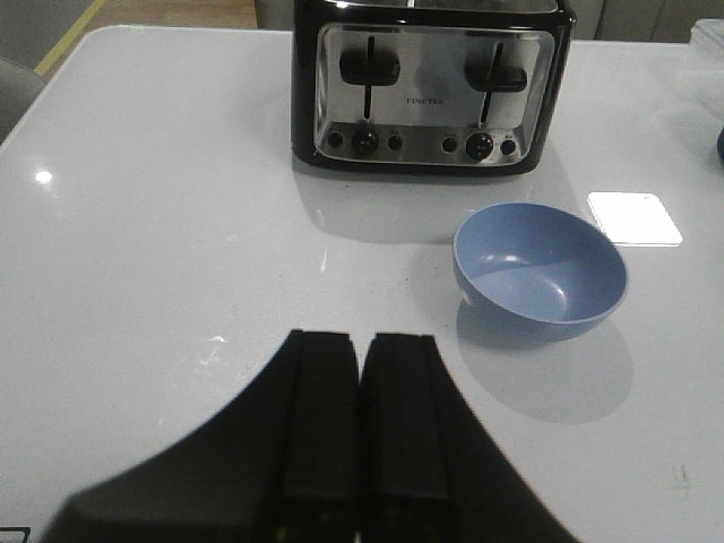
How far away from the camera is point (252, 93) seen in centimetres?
72.4

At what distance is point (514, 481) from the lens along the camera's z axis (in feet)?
0.241

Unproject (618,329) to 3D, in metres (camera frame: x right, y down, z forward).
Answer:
(0.213, 0.070, 0.467)

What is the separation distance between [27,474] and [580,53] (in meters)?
0.861

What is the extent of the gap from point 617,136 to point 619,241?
20.4cm

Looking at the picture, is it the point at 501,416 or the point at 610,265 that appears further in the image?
the point at 610,265

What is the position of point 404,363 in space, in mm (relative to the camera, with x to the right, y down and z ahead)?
(8, 22, 103)

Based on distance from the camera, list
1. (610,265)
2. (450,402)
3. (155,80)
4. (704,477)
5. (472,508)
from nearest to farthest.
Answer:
1. (472,508)
2. (450,402)
3. (704,477)
4. (610,265)
5. (155,80)

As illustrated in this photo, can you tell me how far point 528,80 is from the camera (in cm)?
52.6

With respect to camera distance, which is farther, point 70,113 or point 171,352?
point 70,113

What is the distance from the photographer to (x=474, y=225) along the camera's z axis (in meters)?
0.475

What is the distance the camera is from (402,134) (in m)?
0.564

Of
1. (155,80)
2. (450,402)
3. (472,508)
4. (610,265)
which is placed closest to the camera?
(472,508)

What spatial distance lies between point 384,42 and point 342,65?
4.3 centimetres

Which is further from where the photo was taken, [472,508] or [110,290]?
[110,290]

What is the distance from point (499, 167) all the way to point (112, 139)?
1.416ft

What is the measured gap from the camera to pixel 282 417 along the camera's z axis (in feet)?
0.270

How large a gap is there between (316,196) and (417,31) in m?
0.189

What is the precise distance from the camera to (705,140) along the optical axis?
68.9 cm

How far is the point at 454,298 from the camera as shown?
48.4cm

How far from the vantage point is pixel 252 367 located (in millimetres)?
423

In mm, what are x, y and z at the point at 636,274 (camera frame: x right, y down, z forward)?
(252, 26, 515)

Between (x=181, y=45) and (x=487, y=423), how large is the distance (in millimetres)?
687
